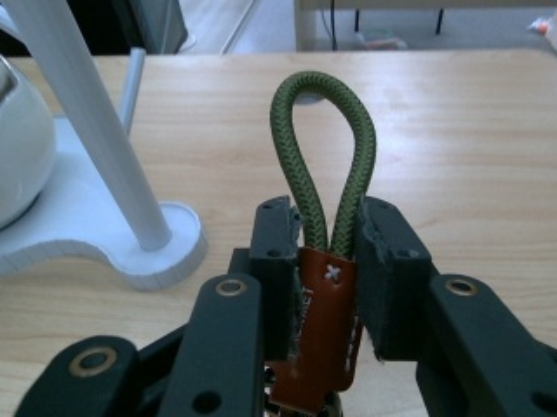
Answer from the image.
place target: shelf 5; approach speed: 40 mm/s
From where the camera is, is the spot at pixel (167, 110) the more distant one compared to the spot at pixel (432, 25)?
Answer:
nope
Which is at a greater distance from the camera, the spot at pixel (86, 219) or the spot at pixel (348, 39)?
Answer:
the spot at pixel (348, 39)
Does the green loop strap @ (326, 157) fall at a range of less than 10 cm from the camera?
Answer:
nope
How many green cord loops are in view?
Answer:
Just one
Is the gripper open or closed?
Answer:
The gripper is closed around the item it is holding.
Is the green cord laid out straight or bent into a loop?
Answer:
Bent into a loop
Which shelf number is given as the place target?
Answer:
The place target is shelf 5.
